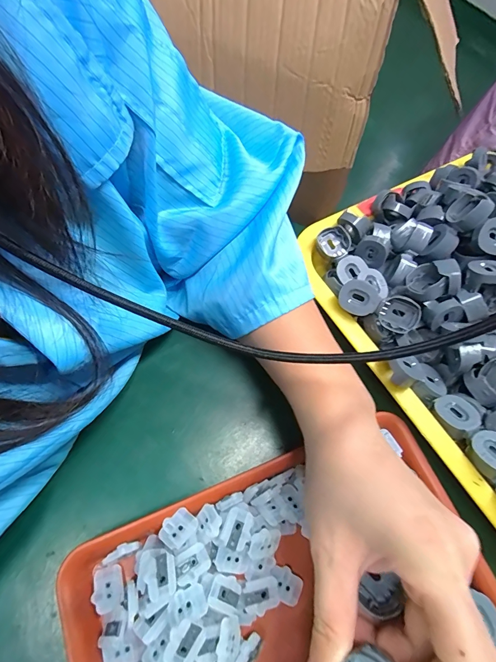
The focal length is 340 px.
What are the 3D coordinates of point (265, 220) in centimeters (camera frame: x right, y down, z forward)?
(1.2, -7.5, 23.1)

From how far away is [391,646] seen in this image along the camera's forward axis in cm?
14.4

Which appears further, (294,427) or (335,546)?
(294,427)

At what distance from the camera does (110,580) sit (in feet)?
0.654

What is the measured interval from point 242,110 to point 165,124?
0.090 meters

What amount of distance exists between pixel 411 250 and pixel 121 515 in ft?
0.931

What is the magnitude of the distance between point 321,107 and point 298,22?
3.44 inches

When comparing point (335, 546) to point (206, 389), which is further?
point (206, 389)

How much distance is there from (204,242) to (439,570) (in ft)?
0.703

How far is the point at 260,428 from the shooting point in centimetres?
25.1

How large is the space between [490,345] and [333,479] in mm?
169

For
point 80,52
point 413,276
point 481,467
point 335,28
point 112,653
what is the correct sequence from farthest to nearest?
point 335,28 > point 413,276 > point 481,467 > point 112,653 > point 80,52

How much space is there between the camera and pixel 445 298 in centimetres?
24.9

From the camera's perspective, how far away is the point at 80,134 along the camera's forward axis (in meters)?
0.152

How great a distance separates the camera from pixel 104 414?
0.244 m

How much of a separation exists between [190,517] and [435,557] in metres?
0.133

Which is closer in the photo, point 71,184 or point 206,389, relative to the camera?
point 71,184

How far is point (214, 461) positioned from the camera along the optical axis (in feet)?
0.785

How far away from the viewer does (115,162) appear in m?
0.171

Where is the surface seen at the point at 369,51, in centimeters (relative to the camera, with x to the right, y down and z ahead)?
(14.1, -32.5, 39.3)

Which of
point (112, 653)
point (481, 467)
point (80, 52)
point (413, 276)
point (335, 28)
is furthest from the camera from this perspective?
point (335, 28)

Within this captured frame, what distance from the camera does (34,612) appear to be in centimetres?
19.6

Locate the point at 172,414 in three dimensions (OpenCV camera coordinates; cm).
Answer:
(-5.6, 6.2, 25.0)
